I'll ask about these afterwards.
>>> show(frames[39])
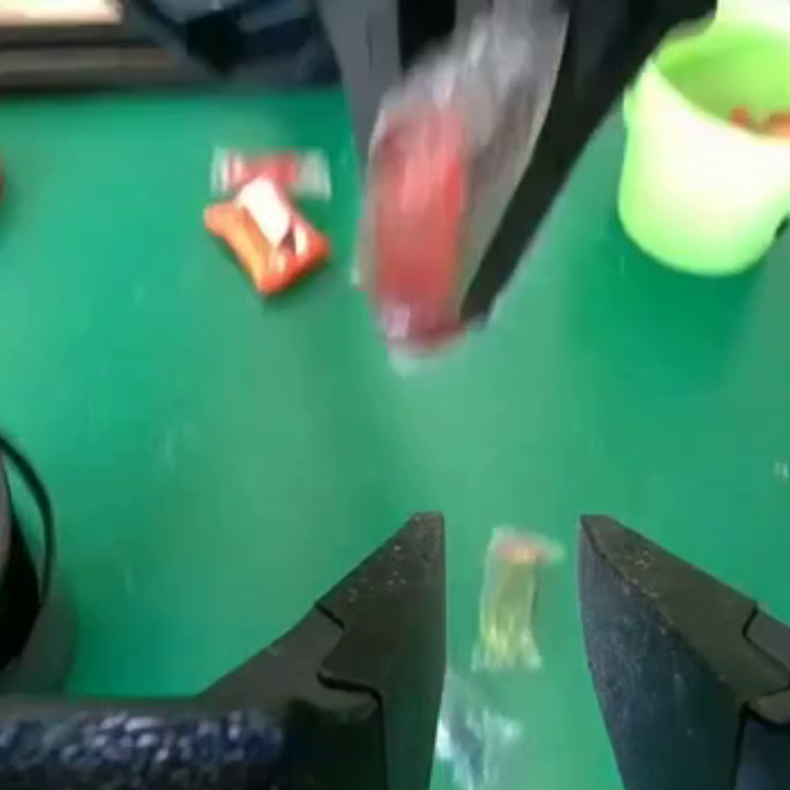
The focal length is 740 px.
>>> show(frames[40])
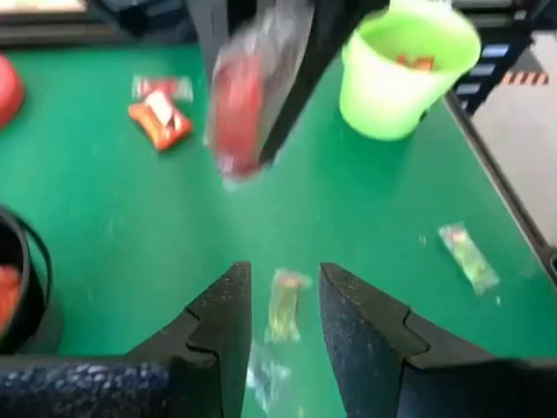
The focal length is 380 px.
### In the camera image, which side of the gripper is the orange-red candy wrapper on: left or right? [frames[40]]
left

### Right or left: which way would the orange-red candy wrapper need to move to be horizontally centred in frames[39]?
right

